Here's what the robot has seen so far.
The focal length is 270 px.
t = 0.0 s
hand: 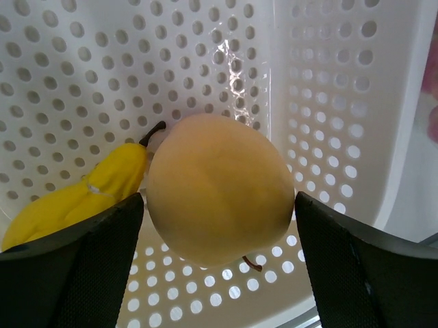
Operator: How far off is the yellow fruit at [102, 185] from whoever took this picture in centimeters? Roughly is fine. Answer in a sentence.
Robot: In camera coordinates, the yellow fruit at [102, 185] has a depth of 14 centimetres.
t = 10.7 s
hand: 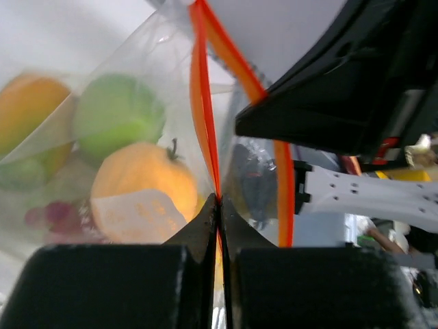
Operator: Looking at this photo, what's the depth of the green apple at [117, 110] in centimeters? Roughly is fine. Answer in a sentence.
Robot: The z-distance from the camera to the green apple at [117, 110] is 36 centimetres.
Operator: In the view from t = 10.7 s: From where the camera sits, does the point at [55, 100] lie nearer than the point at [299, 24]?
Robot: yes
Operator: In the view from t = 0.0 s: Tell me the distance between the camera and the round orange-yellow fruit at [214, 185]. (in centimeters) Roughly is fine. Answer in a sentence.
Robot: From the lens, the round orange-yellow fruit at [214, 185] is about 12 centimetres away.
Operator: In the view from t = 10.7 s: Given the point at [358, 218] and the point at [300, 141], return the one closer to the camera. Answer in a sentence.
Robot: Measured from the camera, the closer of the point at [358, 218] and the point at [300, 141] is the point at [300, 141].
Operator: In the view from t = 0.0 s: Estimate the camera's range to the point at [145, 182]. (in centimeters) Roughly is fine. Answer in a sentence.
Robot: The point at [145, 182] appears at a camera distance of 17 centimetres.
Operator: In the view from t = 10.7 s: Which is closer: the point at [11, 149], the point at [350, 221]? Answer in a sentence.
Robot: Comparing the point at [11, 149] and the point at [350, 221], the smaller distance from the camera belongs to the point at [11, 149].
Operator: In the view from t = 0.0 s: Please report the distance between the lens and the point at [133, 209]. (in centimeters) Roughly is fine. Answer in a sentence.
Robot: The point at [133, 209] has a depth from the camera of 13 centimetres.
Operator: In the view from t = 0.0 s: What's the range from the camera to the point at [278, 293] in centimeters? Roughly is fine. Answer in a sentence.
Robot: The z-distance from the camera to the point at [278, 293] is 15 centimetres.
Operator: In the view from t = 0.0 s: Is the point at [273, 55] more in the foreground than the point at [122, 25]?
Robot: no
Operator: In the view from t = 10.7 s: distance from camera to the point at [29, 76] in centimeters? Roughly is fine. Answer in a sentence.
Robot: The camera sees the point at [29, 76] at a depth of 31 centimetres.
